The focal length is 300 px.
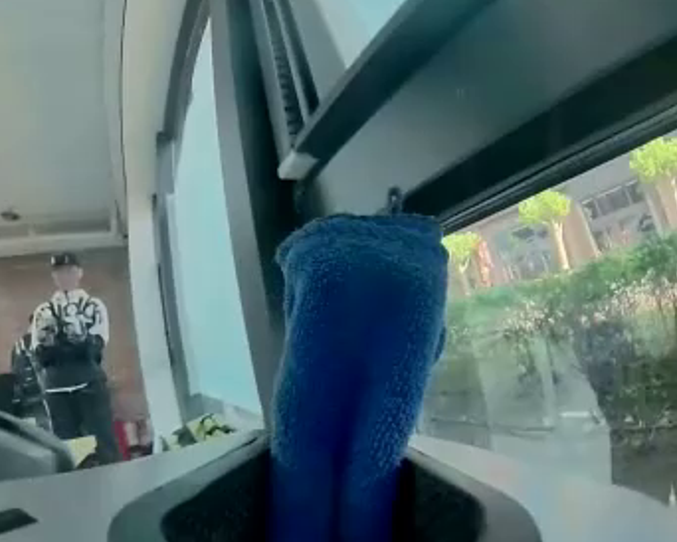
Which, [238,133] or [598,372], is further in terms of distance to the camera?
[238,133]

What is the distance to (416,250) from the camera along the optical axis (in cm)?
8.8

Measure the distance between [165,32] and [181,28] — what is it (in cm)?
9.9

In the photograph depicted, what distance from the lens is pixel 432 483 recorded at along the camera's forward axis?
63mm

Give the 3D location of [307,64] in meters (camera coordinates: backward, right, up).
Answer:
(-0.300, -0.033, 0.233)

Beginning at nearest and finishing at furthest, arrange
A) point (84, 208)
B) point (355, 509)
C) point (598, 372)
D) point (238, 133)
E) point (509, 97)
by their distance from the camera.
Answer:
point (355, 509)
point (509, 97)
point (598, 372)
point (238, 133)
point (84, 208)

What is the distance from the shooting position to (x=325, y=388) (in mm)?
76

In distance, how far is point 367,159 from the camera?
20.7cm

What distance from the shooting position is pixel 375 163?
0.202m

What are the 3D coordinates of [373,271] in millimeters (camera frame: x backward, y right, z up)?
(-81, 9, 0)

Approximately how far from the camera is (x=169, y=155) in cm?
194.2

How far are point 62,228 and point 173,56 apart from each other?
2.800 metres

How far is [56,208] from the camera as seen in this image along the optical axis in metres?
2.602

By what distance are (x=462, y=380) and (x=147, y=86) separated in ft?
7.438

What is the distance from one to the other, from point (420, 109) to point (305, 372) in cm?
16.6

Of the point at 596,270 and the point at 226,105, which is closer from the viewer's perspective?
the point at 596,270

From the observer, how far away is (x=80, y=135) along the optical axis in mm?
1949

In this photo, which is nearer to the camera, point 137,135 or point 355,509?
point 355,509

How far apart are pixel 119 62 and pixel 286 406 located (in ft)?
7.562

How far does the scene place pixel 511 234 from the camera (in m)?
0.215

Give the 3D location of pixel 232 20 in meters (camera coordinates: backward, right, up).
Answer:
(-0.328, -0.140, 0.342)

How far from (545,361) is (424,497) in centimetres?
19.6

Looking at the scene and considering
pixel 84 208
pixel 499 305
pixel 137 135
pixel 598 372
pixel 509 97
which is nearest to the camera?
pixel 509 97
